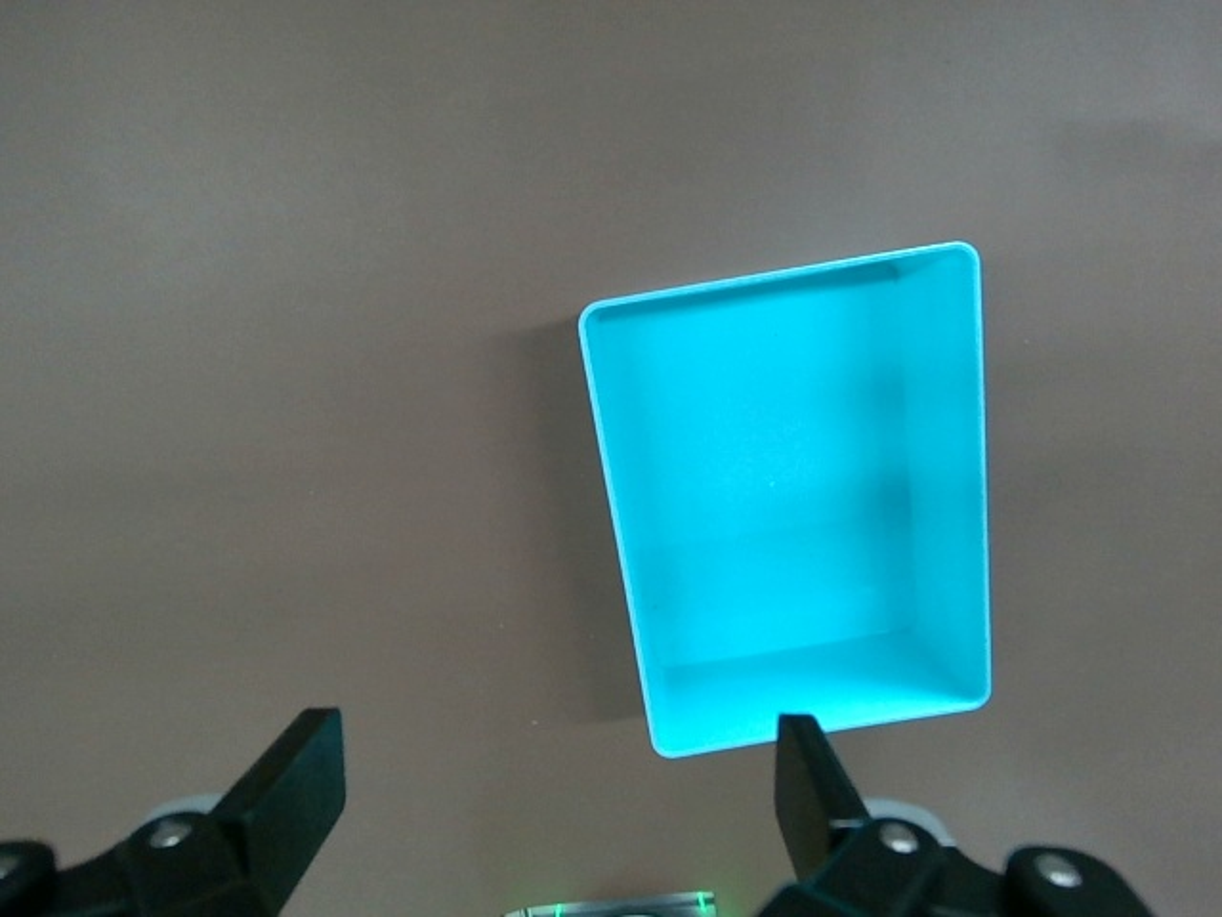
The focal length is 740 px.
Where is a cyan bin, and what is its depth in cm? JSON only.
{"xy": [953, 478], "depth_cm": 49.2}
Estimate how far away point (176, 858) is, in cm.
10.1
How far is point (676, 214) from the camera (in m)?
0.519
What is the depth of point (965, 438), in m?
0.469
